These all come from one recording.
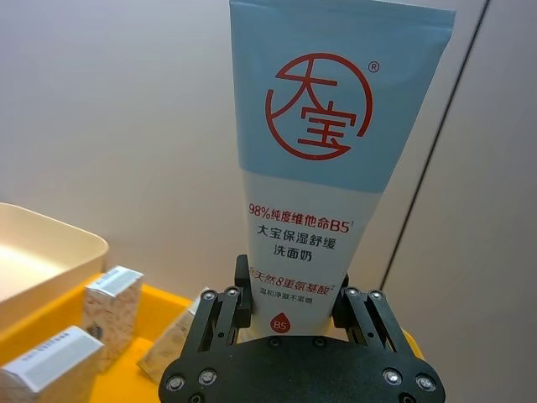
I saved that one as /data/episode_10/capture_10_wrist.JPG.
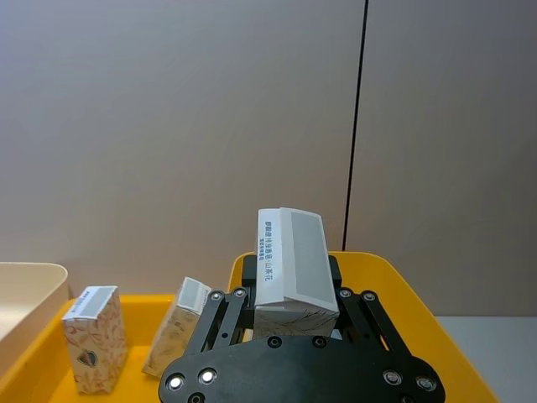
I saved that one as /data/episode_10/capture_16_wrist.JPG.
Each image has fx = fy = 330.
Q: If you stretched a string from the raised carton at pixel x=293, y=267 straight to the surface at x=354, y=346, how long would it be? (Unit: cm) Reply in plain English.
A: The raised carton at pixel x=293, y=267 and the surface at x=354, y=346 sit about 4.2cm from each other.
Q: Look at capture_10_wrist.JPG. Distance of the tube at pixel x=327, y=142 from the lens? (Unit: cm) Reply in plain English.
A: The tube at pixel x=327, y=142 sits 10.2cm from the camera.
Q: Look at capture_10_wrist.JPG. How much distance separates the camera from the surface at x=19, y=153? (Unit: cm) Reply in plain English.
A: The surface at x=19, y=153 lies at roughly 52.3cm from the camera.
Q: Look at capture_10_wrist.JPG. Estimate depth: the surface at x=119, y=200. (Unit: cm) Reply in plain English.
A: The range from the camera to the surface at x=119, y=200 is 49.9cm.
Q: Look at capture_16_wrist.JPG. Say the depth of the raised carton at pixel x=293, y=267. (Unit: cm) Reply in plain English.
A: Judging by eye, the raised carton at pixel x=293, y=267 is 14.8cm from the camera.
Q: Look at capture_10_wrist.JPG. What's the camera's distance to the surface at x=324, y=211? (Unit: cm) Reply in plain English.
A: The surface at x=324, y=211 is at a depth of 12.0cm.
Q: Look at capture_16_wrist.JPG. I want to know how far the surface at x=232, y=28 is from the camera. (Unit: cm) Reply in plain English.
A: From the lens, the surface at x=232, y=28 is about 38.5cm away.
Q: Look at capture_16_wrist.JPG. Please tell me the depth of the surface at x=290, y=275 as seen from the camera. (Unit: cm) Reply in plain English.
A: Along the camera's viewing axis, the surface at x=290, y=275 is 14.5cm out.
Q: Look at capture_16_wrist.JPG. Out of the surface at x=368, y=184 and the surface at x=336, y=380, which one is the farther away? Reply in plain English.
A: Seen from the camera, of the surface at x=368, y=184 and the surface at x=336, y=380 the further one is the surface at x=368, y=184.
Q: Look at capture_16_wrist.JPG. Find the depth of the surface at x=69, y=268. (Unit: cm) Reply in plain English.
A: The z-distance from the camera to the surface at x=69, y=268 is 48.3cm.
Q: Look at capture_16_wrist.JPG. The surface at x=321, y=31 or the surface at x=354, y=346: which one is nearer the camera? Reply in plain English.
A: Weighing the surface at x=321, y=31 against the surface at x=354, y=346 for camera distance, the nearer is the surface at x=354, y=346.
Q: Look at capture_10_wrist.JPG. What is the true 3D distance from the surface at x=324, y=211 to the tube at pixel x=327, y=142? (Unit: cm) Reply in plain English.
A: Straight-line distance, the surface at x=324, y=211 to the tube at pixel x=327, y=142: 2.8cm.
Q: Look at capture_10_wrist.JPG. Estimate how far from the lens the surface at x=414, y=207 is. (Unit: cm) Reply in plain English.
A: Relative to the camera, the surface at x=414, y=207 sits at a depth of 40.9cm.
